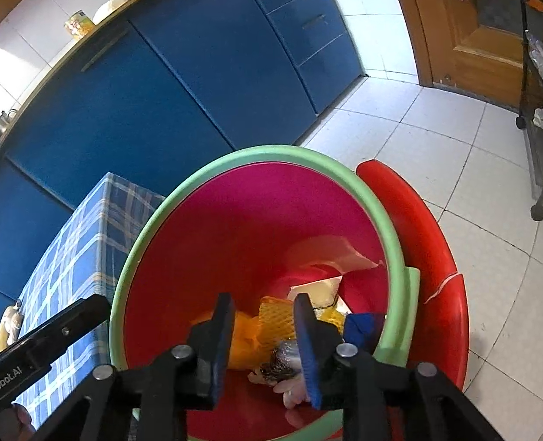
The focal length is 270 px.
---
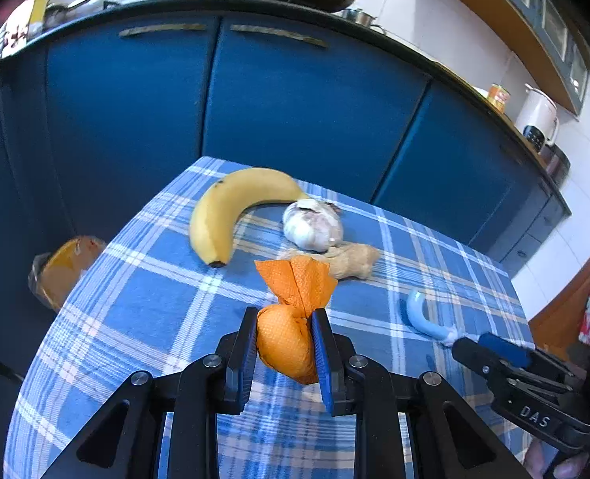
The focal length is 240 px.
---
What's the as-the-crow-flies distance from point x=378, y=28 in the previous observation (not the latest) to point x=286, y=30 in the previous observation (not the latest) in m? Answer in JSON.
{"estimate_m": 0.419}
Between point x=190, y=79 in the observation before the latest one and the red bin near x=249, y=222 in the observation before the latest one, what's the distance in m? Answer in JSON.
{"estimate_m": 0.581}
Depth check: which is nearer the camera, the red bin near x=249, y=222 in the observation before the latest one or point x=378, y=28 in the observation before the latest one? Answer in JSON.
{"estimate": "red bin near x=249, y=222 in the observation before the latest one"}
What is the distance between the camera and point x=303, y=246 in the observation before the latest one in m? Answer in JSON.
{"estimate_m": 0.338}
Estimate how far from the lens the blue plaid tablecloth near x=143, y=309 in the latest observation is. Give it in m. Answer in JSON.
{"estimate_m": 0.137}
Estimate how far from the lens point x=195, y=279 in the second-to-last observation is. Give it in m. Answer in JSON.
{"estimate_m": 0.297}
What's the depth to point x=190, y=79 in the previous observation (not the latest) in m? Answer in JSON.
{"estimate_m": 0.661}
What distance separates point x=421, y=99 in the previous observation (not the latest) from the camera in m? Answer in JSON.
{"estimate_m": 0.891}
